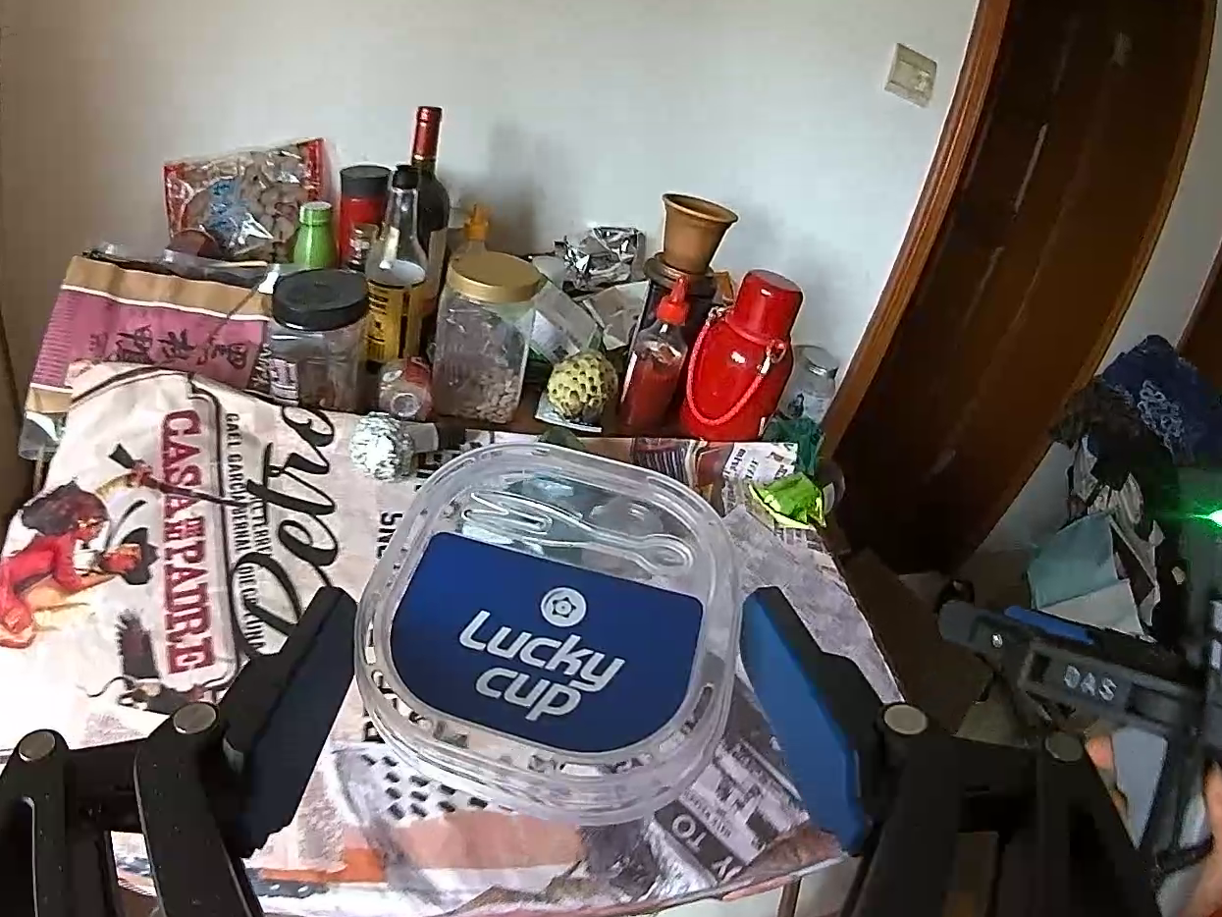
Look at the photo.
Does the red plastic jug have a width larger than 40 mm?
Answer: Yes
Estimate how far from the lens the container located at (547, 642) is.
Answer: 118 mm
